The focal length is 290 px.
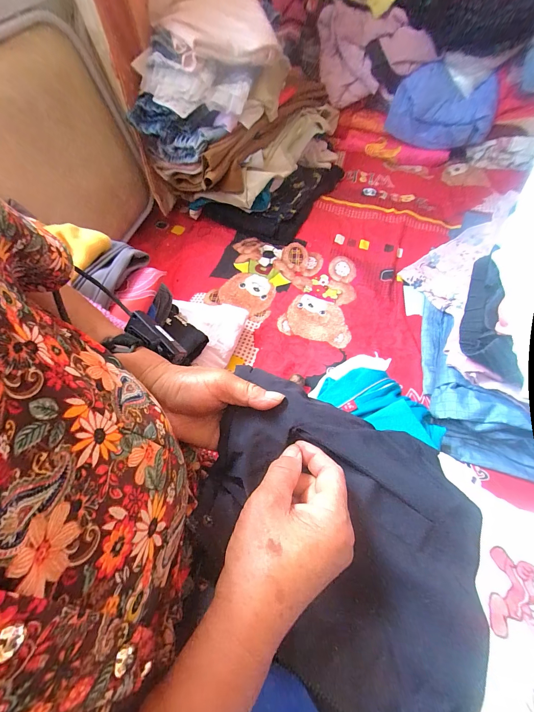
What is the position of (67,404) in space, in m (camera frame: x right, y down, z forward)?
(-0.095, 0.023, 0.140)

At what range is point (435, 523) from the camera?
23.2cm

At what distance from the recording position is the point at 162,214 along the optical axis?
2.532ft

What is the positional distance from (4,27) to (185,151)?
286mm

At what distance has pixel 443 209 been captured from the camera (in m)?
0.78

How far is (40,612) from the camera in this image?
0.11 meters

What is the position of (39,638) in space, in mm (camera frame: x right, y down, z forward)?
(-85, 105, 109)

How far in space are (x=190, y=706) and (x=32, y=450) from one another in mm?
146

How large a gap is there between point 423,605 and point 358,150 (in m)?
1.03

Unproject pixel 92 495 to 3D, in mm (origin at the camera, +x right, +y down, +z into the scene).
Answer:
(-81, 65, 137)

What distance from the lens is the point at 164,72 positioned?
1.789 feet

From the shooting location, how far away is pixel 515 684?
203 mm

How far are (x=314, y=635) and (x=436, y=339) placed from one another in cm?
51.0

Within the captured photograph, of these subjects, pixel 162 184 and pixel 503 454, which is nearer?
pixel 503 454

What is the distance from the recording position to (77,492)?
133 mm

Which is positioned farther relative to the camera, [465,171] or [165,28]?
[465,171]

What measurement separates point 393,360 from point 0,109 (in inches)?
29.38

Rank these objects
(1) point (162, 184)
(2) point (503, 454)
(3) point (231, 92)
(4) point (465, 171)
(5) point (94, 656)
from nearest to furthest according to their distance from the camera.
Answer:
(5) point (94, 656), (2) point (503, 454), (3) point (231, 92), (1) point (162, 184), (4) point (465, 171)

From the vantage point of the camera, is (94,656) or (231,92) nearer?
(94,656)

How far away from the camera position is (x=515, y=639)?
0.21 metres

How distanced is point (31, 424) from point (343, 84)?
3.383ft

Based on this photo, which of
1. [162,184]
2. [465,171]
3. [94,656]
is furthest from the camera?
[465,171]

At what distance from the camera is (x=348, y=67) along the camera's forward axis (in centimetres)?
74.1
